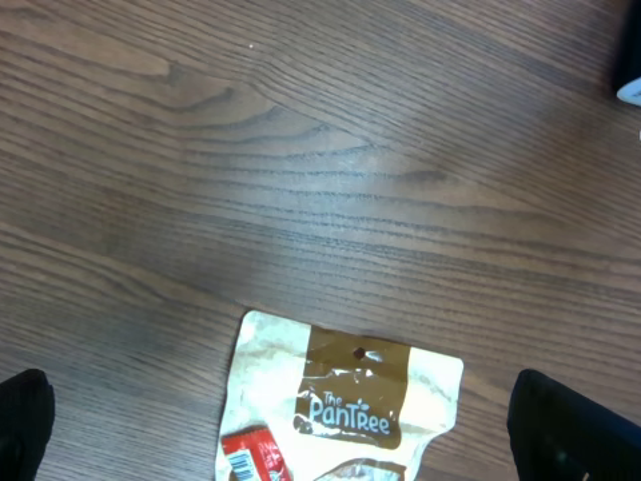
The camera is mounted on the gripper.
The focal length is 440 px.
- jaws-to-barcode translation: left 0.8 inches / down 6.5 inches / forward 4.2 inches
